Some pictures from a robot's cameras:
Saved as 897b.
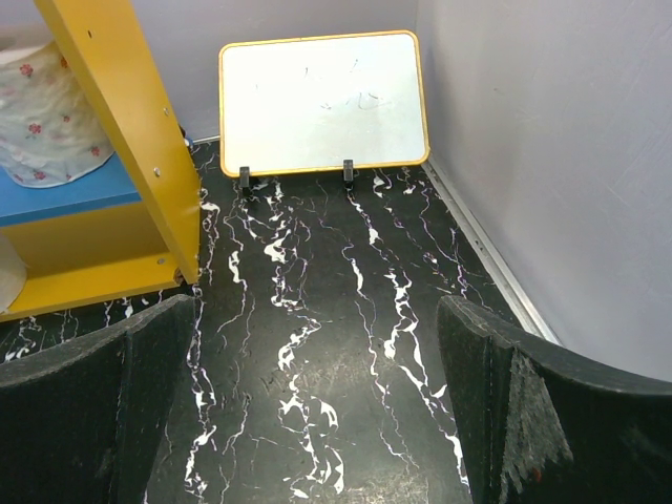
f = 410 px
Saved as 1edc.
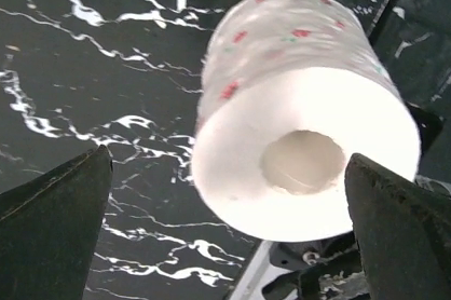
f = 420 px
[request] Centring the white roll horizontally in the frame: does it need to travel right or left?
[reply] left
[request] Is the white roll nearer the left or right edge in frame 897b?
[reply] left
